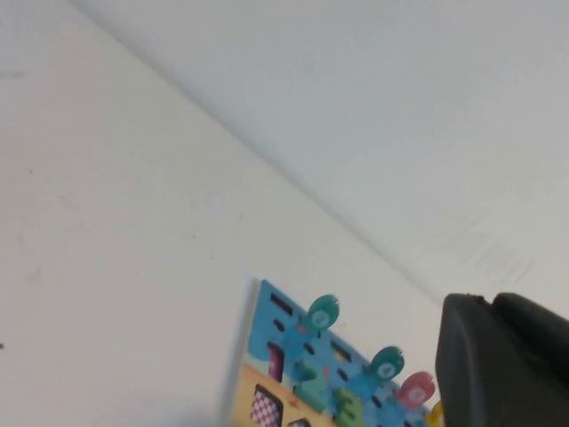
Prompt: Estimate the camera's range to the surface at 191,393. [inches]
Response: About 12.7 in.

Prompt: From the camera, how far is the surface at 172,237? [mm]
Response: About 438 mm.

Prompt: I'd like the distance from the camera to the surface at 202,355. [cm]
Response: About 35.6 cm.

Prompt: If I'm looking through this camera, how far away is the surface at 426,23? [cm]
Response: About 67.0 cm.

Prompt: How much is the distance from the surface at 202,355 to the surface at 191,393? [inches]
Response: About 1.4 in.

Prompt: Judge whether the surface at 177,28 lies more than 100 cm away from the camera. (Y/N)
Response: N.

